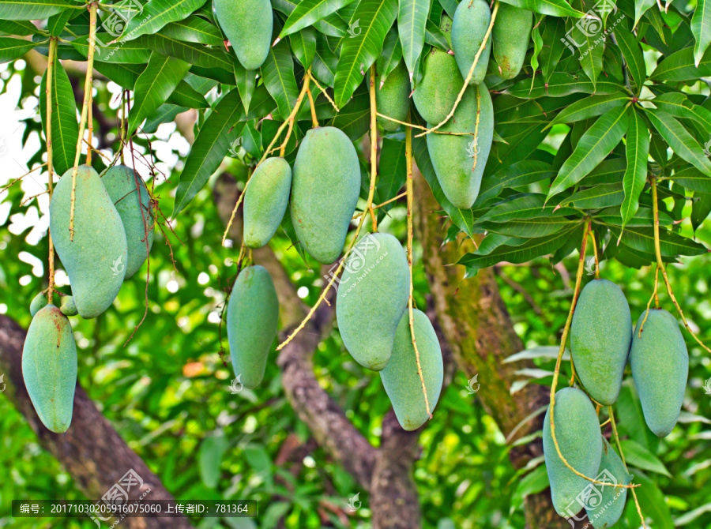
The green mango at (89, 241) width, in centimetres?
Looks like 6.5 cm.
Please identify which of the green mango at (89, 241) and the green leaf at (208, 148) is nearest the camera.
That's the green mango.
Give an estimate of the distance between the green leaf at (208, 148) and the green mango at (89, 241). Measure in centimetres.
I get 25.4 cm.
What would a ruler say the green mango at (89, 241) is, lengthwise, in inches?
Best guess, 5.3 in.
